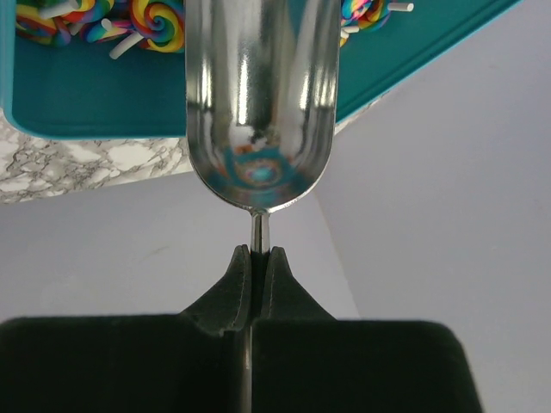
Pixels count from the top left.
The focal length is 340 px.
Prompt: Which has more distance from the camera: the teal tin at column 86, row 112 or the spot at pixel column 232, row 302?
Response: Farther: the teal tin at column 86, row 112

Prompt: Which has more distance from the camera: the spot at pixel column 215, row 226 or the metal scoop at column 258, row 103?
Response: Farther: the spot at pixel column 215, row 226

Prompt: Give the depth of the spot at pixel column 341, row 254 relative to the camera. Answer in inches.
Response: Roughly 20.9 inches from the viewpoint.

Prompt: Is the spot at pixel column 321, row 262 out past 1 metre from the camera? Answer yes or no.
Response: No.

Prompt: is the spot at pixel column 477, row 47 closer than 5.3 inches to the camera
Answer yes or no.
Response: No.

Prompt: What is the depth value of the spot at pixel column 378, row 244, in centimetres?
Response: Roughly 45.9 centimetres from the viewpoint.

